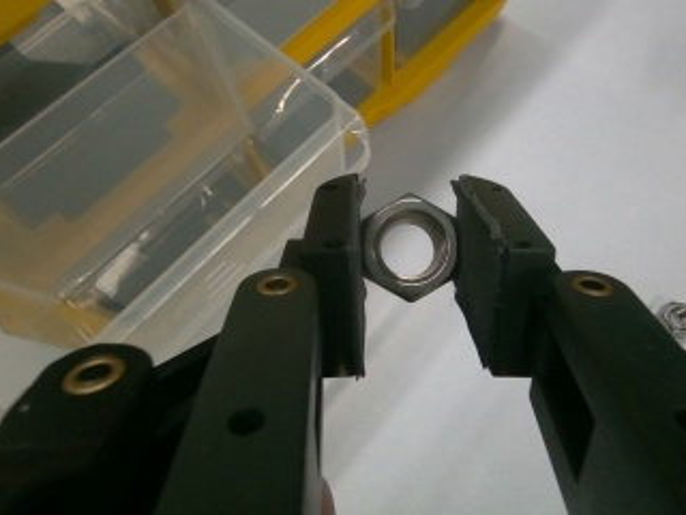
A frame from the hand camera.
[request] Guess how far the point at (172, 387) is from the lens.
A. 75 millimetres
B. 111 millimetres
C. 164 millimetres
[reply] A.
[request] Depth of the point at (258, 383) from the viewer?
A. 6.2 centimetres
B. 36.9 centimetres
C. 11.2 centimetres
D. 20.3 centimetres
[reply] A.
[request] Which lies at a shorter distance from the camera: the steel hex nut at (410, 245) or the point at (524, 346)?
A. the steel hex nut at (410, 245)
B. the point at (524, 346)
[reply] B.
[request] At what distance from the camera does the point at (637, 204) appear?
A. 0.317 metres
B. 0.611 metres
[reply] A.
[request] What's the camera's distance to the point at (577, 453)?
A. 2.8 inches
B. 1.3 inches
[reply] A.
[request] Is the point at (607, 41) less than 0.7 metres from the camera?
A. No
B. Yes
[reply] B.
